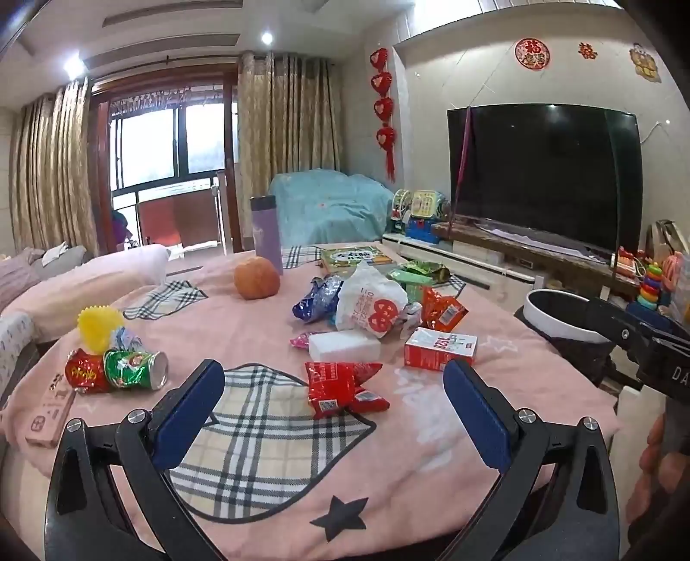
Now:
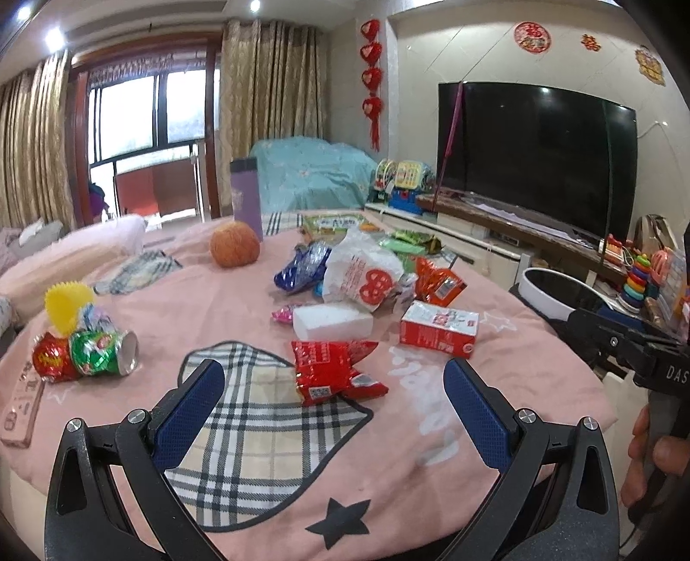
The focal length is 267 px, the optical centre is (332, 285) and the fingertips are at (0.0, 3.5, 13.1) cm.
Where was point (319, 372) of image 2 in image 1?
[328, 388]
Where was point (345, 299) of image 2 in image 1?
[356, 327]
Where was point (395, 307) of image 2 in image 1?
[402, 334]
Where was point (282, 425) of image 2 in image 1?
[295, 434]
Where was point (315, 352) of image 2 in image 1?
[325, 371]
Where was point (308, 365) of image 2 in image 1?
[319, 382]
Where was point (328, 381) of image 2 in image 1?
[335, 395]
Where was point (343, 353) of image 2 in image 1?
[349, 372]
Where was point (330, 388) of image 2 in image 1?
[337, 401]
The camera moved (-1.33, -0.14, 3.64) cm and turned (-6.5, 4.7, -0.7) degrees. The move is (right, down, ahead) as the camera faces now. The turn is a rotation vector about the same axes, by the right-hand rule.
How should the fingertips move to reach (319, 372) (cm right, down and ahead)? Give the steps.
Match in image 1: (328, 388)
Lens distortion: too large to triangulate
Depth by eye ~ 19.7 cm
Right of the camera ~ -1.0 cm
Down from the camera ~ 6.7 cm
Offset = (right, down, depth) - fingertips = (-1.0, 6.7, 19.7) - (0.0, 3.5, 13.1) = (-1.0, 3.2, 6.6) cm
Between the fingers? no
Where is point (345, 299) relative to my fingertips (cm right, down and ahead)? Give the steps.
Match in image 1: (356, 327)
Lens distortion: small
With the camera's turn undone = (356, 327) rotated by (6.5, -4.7, 0.7) degrees = (334, 296)
Shift in x = 334 - 345 = -11 px
Pixels from centre = 334 - 332 = 2 px
Depth = (focal length * move right - pixels from centre * move ahead) / shift = (267 * (-1.33) - 2 * 3.64) / (-11) = (-355.11 - 7.28) / (-11) = -362.39 / (-11) = 32.9 cm
Right of the camera = (x - centre x) * depth / focal length = (345 - 332) * 32.9 / 267 = 1.6 cm
Down from the camera = (y - centre y) * depth / focal length = (299 - 285) * 32.9 / 267 = 1.7 cm
Offset = (right, down, depth) - fingertips = (1.6, 1.7, 32.9) - (0.0, 3.5, 13.1) = (1.6, -1.8, 19.8) cm
Between the fingers? no
